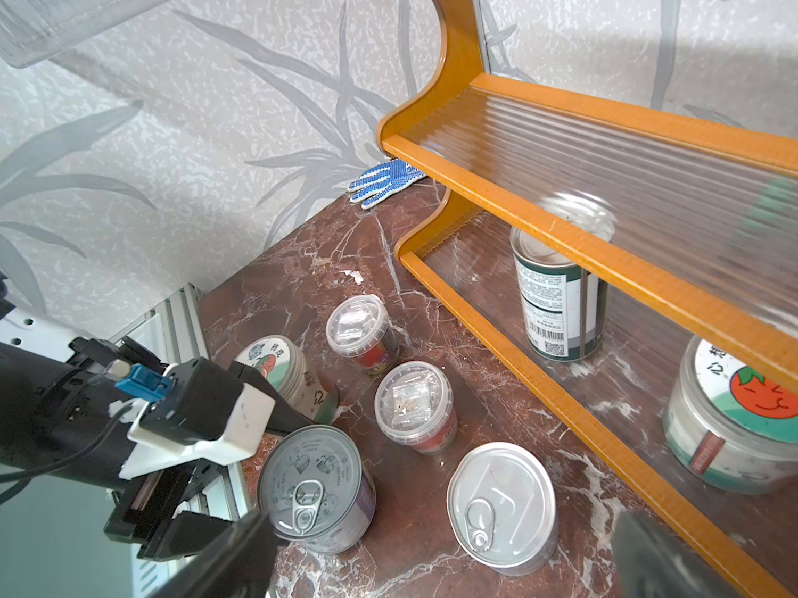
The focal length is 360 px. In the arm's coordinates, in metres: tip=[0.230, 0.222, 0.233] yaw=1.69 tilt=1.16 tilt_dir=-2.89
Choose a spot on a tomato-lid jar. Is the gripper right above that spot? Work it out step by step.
Tomato-lid jar: at (757, 425)
Spot straight below the gripper: (535, 596)
Error right in the image ≈ 0.137 m
Error up in the image ≈ 0.062 m
Image right, in the arm's axes = (cos(yaw), sin(yaw)) = (cos(1.69), sin(1.69)) = (-0.119, 0.993)
Image up, in the arm's axes = (-sin(yaw), cos(yaw)) = (-0.993, -0.119)
Move = error right * image right + error up * image up = 0.137 * (-0.119, 0.993) + 0.062 * (-0.993, -0.119) = (-0.078, 0.129) m
New position = tip + move = (0.230, 0.222) + (-0.078, 0.129) = (0.152, 0.351) m
Length of the move = sqrt((-0.078)^2 + 0.129^2) = 0.151 m
Lined up (within 0.02 m)? 0.151 >= 0.02, so no
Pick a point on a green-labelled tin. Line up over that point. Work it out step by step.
Green-labelled tin: at (560, 299)
Spot straight below the gripper: (535, 596)
Error right in the image ≈ 0.055 m
Error up in the image ≈ 0.168 m
Image right, in the arm's axes = (cos(yaw), sin(yaw)) = (cos(1.69), sin(1.69)) = (-0.119, 0.993)
Image up, in the arm's axes = (-sin(yaw), cos(yaw)) = (-0.993, -0.119)
Move = error right * image right + error up * image up = 0.055 * (-0.119, 0.993) + 0.168 * (-0.993, -0.119) = (-0.173, 0.035) m
New position = tip + move = (0.230, 0.222) + (-0.173, 0.035) = (0.057, 0.257) m
Length of the move = sqrt((-0.173)^2 + 0.035^2) = 0.177 m
Already lined up (within 0.02 m)? 0.177 >= 0.02, so no
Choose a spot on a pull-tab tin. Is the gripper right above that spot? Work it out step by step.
Pull-tab tin: at (315, 498)
Spot straight below the gripper: (535, 596)
Error right in the image ≈ -0.147 m
Error up in the image ≈ 0.052 m
Image right, in the arm's axes = (cos(yaw), sin(yaw)) = (cos(1.69), sin(1.69)) = (-0.119, 0.993)
Image up, in the arm's axes = (-sin(yaw), cos(yaw)) = (-0.993, -0.119)
Move = error right * image right + error up * image up = -0.147 * (-0.119, 0.993) + 0.052 * (-0.993, -0.119) = (-0.034, -0.152) m
New position = tip + move = (0.230, 0.222) + (-0.034, -0.152) = (0.196, 0.070) m
Length of the move = sqrt((-0.034)^2 + (-0.152)^2) = 0.156 m
Lined up (within 0.02 m)? 0.156 >= 0.02, so no
